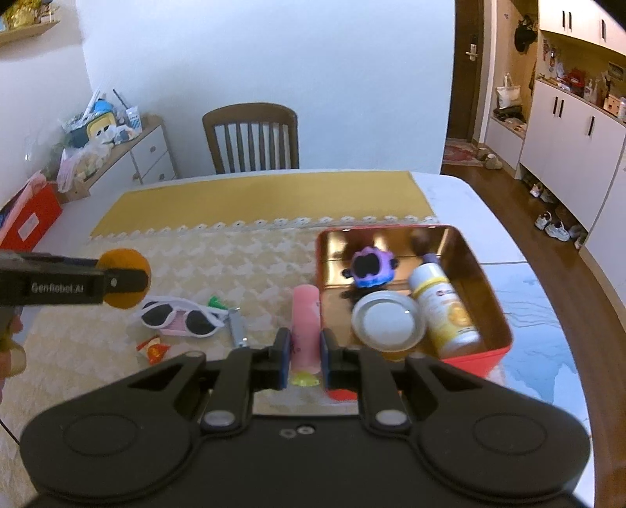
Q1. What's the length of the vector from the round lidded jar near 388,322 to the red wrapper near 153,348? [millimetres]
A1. About 255mm

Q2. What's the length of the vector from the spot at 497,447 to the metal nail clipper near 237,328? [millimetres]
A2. About 299mm

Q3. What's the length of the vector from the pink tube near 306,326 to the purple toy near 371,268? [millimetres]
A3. About 184mm

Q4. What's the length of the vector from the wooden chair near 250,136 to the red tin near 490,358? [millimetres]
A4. About 1174mm

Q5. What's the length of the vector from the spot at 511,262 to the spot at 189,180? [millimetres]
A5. About 655mm

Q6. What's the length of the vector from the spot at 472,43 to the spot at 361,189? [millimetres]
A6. About 2812mm

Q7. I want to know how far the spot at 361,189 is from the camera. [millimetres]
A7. About 519mm

